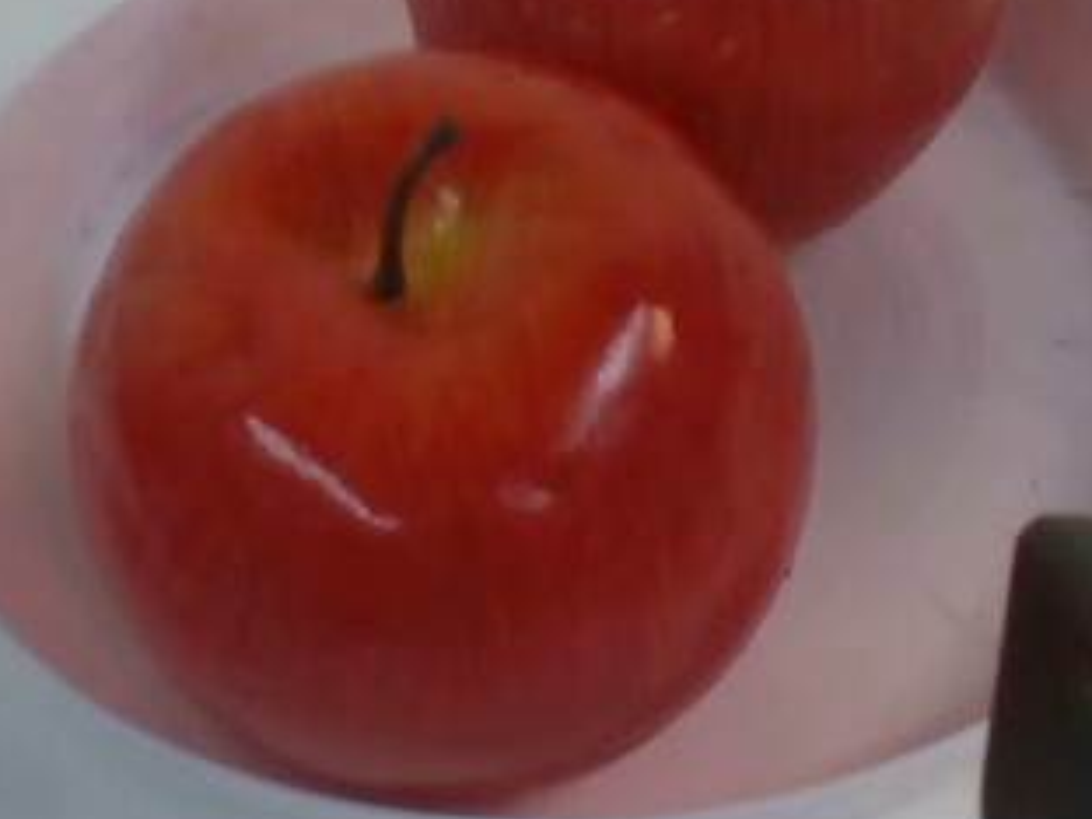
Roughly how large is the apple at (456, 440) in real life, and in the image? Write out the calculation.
Physical span ≈ 8.0 cm
Opposite edges: (178, 162), (703, 687)
Span in pixels = √((703 - 178)² + (687 - 162)²) = 742 px
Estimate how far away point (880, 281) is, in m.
0.30
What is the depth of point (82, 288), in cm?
31.9
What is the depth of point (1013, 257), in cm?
29.9
